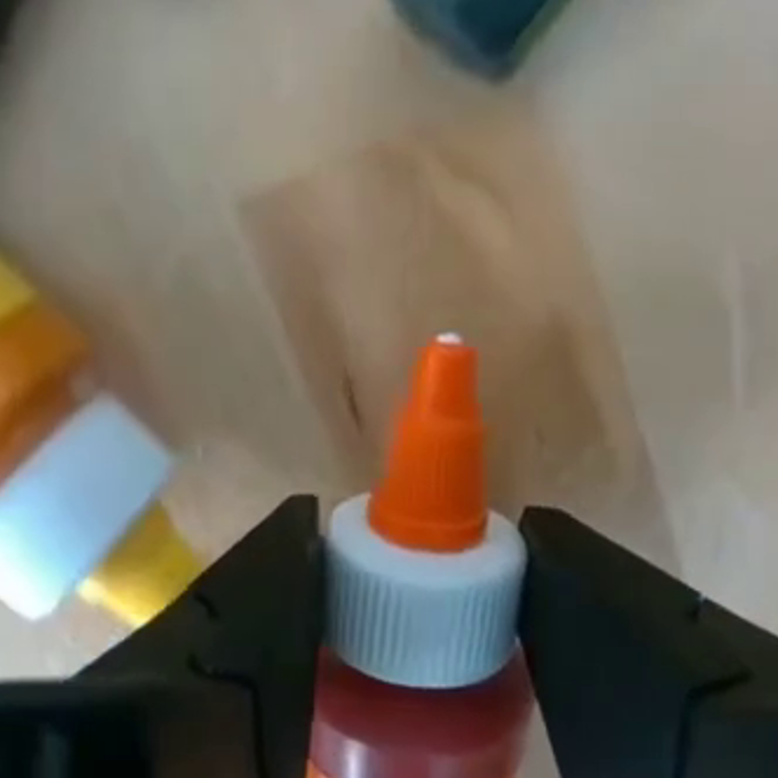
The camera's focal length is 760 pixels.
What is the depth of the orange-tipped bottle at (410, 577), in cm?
9.1
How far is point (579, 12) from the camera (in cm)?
9.5
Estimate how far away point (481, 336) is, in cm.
10.8
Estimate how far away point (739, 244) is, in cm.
10.3
